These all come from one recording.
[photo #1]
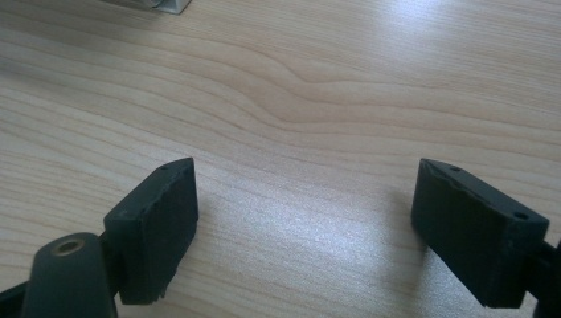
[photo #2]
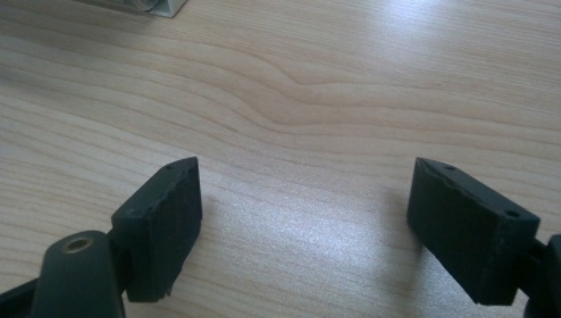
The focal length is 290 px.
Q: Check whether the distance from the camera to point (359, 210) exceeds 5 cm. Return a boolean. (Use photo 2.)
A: True
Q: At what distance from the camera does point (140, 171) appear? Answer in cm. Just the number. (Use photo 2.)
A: 11.7
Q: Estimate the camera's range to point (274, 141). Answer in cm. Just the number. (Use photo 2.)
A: 12.4
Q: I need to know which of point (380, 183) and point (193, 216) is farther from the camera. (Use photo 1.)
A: point (380, 183)
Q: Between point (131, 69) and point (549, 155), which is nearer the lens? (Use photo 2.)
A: point (549, 155)
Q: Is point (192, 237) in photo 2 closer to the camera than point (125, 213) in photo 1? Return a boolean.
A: False
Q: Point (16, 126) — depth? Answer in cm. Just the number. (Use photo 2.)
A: 12.7
